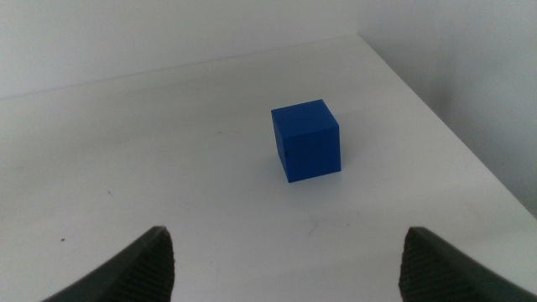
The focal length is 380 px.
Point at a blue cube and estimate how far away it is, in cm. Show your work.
Pixel: (306, 139)
Edges: (300, 103), (316, 176)
Span in the image = sqrt((316 - 300)**2 + (176 - 103)**2) = 75 px
Physical span ~ 7.0 cm
Depth = focal length * physical span / span in the image = 380 * 7.0 / 75 = 35.5 cm
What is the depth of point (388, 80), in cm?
48.0
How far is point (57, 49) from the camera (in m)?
0.59
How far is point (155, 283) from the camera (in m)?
0.10
